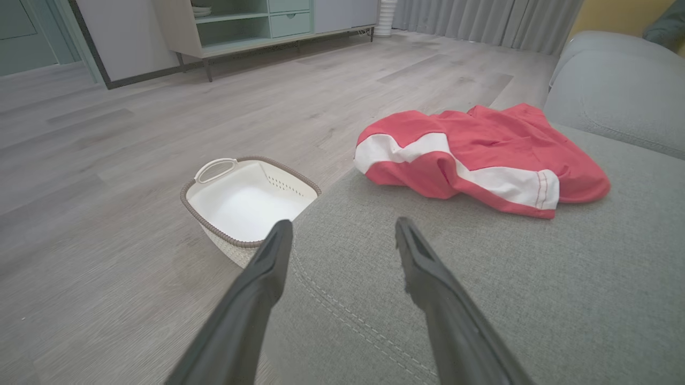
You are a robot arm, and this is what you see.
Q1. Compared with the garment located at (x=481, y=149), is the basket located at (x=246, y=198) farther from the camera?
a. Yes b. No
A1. a

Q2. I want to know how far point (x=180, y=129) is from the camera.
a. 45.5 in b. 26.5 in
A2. a

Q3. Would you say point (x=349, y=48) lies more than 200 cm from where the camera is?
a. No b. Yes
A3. b

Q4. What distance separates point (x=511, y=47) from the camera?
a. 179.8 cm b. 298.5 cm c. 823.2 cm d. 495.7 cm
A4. b

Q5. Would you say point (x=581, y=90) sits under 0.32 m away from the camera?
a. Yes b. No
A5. b

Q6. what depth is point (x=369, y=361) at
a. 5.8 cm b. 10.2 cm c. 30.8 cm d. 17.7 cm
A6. d

